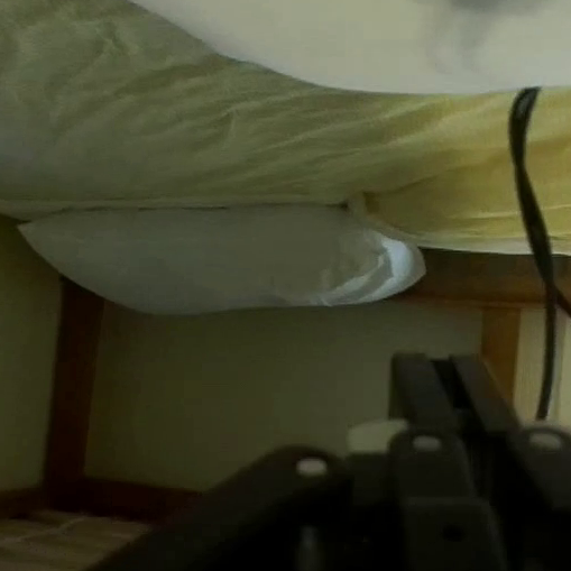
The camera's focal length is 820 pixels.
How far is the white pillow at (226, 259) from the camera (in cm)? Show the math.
Real size ≈ 64.1 cm
Edges: (51, 263), (419, 256)
Size in pixels = sqrt((419 - 51)^2 + (263 - 256)^2) = 368 px
Distance = focal length * real size / size in pixels = 820 * 64.1 / 368 = 142.8 cm
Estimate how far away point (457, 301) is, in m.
1.573
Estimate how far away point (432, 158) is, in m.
0.989
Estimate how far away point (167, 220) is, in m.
1.362
